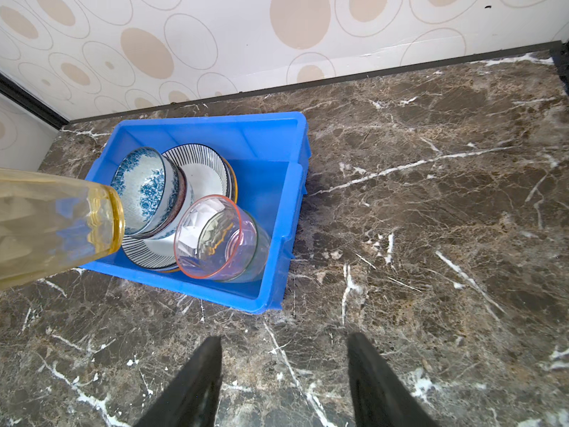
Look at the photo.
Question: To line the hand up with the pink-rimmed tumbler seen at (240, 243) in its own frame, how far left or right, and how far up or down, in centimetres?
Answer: The in-plane displacement from the gripper axis to the pink-rimmed tumbler seen at (240, 243) amounts to 4.3 cm to the left and 5.4 cm down.

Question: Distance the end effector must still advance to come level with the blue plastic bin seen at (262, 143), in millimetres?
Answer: Close to 330 mm.

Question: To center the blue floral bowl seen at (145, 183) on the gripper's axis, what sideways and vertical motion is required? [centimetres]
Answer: The in-plane displacement from the gripper axis to the blue floral bowl seen at (145, 183) amounts to 21.6 cm to the left and 5.1 cm down.

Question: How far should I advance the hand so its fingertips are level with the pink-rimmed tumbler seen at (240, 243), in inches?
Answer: It's 5.7 in.

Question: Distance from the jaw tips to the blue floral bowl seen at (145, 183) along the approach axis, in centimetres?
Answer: 29.8 cm.

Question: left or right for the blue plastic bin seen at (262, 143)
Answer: I'm going with left.

